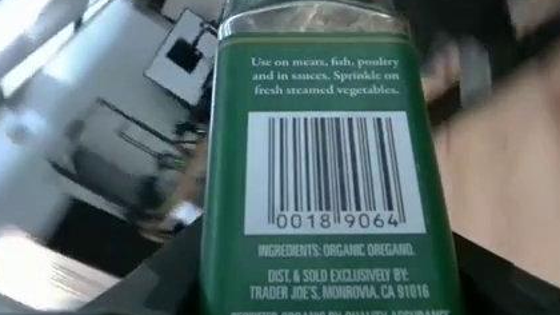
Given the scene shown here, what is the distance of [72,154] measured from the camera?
394.7cm

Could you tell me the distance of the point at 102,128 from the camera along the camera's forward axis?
4017mm

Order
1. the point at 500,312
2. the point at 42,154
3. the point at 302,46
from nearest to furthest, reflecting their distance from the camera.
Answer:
the point at 500,312 → the point at 302,46 → the point at 42,154

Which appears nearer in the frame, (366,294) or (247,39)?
(366,294)

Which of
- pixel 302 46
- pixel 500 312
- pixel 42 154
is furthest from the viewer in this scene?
pixel 42 154

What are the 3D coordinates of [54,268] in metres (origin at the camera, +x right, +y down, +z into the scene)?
(-2.066, 1.019, 3.934)

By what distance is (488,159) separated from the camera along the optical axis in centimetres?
55.2

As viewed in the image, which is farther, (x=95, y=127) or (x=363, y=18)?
(x=95, y=127)

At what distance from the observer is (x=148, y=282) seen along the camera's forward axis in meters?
0.069

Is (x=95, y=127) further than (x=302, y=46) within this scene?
Yes

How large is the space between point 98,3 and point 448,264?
4504mm

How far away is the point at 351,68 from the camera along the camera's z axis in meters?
0.083

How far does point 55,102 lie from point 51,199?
2.890 feet

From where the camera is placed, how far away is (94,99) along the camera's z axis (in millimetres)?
4005

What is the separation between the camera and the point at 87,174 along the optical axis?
3.981m

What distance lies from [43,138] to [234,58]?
4.340m

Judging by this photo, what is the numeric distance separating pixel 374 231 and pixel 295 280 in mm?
15

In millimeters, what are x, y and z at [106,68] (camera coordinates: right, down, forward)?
(-1625, -827, 4043)

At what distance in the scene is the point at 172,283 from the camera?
0.069 metres

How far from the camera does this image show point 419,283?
0.065 m

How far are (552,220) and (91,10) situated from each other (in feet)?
14.122

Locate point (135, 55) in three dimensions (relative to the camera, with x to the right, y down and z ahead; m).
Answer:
(-1.377, -0.971, 4.124)

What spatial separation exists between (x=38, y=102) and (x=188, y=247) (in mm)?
4365
